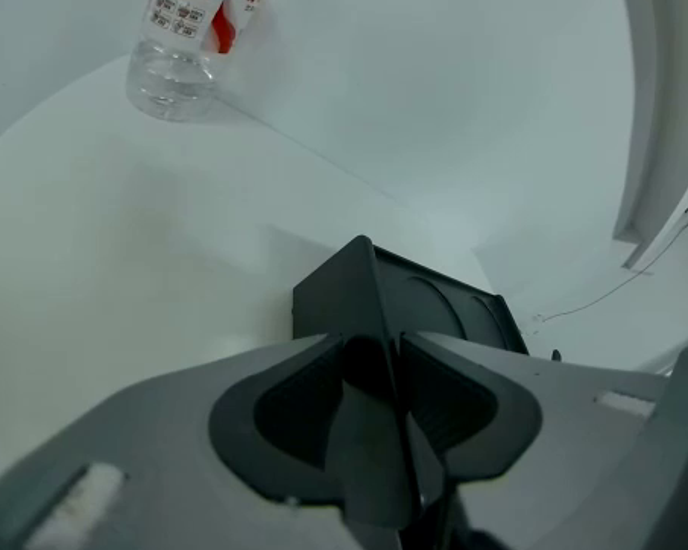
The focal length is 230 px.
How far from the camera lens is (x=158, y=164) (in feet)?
0.459

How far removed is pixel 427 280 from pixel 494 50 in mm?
300

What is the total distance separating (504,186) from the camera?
372 mm

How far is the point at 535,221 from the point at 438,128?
461 mm

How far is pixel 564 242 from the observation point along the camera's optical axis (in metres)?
0.637

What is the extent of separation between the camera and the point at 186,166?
0.156m

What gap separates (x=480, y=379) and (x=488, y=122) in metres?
0.364

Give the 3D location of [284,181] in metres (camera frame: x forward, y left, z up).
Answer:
(0.226, 0.064, 0.097)

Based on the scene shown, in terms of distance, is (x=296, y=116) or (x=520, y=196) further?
(x=520, y=196)

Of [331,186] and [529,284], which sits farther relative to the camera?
[529,284]

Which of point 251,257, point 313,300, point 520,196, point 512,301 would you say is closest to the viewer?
point 313,300

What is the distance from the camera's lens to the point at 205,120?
0.183 m

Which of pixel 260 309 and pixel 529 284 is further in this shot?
pixel 529 284

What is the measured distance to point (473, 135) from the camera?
27.4 centimetres

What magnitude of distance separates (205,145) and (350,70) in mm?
176

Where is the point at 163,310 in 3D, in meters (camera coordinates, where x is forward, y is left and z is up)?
(0.117, 0.103, -0.024)

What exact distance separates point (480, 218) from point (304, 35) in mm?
483

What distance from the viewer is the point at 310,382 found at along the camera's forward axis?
0.082m

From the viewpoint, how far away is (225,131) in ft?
0.643

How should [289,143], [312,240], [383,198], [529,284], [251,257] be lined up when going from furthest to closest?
[529,284] > [383,198] > [289,143] > [312,240] > [251,257]

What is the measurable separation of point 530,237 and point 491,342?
616mm

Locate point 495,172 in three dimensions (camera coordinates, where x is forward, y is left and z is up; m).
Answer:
(0.340, -0.281, 0.180)

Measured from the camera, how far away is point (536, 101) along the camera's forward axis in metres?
0.212
